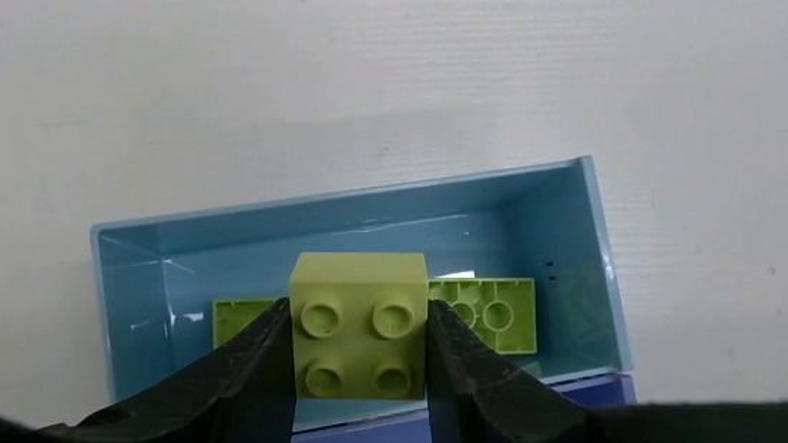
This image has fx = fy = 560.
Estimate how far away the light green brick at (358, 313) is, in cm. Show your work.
Actual size: about 3.5 cm
Edge pixels: (357, 398), (359, 254)
Apparent size = sqrt((359 - 357)^2 + (398 - 254)^2) = 144 px
Distance = focal length * actual size / apparent size = 560 * 3.5 / 144 = 13.6 cm
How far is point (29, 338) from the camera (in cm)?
23.6
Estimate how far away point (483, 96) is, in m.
0.268
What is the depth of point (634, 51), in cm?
27.9
